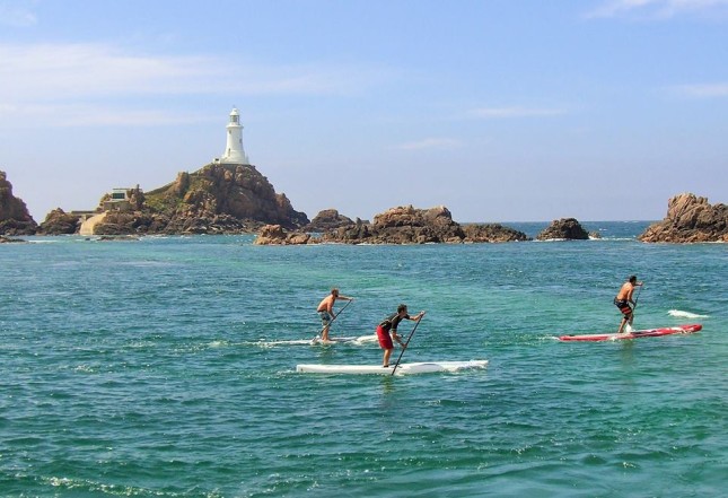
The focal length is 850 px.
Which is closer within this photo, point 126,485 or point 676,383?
point 126,485

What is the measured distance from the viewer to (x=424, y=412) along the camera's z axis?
61.8 feet

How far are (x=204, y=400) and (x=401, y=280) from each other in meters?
42.7

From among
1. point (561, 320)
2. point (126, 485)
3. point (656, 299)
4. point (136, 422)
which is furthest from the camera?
point (656, 299)

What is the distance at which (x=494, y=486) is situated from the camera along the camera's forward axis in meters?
13.9

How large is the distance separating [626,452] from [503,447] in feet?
7.25

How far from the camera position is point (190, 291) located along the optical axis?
176ft

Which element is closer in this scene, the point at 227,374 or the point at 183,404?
the point at 183,404

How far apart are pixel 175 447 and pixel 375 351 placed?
1225 centimetres

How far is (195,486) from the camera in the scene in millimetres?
14062

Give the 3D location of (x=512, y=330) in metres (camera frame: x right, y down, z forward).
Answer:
(5.75, 3.13, 32.97)

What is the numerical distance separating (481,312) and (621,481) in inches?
1027

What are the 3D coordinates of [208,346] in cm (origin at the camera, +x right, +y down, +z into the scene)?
(-533, 332, 2923)

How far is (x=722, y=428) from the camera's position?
1716 cm

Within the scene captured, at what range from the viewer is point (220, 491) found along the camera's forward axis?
1379cm

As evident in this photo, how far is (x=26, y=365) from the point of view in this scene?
25.5 m

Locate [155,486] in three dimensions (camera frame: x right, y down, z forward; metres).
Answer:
(-3.44, 3.91, 14.09)

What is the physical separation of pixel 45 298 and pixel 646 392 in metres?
38.2

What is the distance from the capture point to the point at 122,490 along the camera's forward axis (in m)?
13.9

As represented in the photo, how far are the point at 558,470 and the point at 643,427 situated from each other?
358 centimetres

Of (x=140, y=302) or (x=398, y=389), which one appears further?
(x=140, y=302)

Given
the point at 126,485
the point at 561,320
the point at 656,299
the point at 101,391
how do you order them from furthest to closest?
the point at 656,299
the point at 561,320
the point at 101,391
the point at 126,485

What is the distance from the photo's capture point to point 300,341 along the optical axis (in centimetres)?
3022
